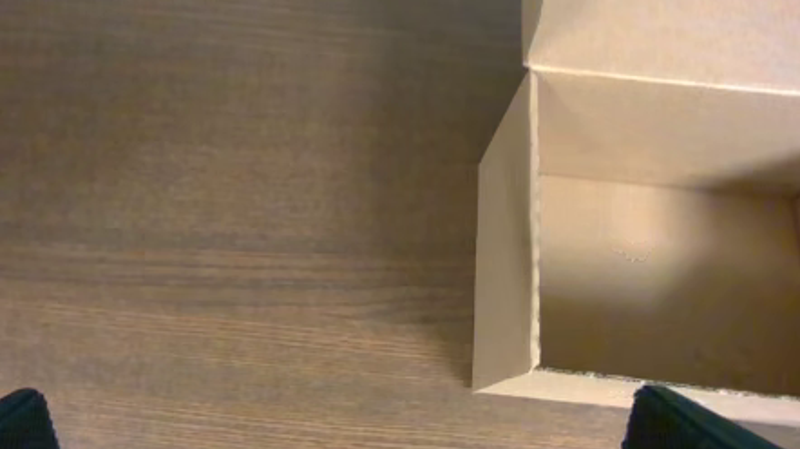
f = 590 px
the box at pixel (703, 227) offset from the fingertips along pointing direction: 23.3 centimetres.
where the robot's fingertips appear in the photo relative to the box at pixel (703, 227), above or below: Below.
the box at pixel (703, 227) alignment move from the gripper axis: 20.8 centimetres right, 8.8 centimetres down.
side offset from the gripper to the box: 20.8 centimetres right.
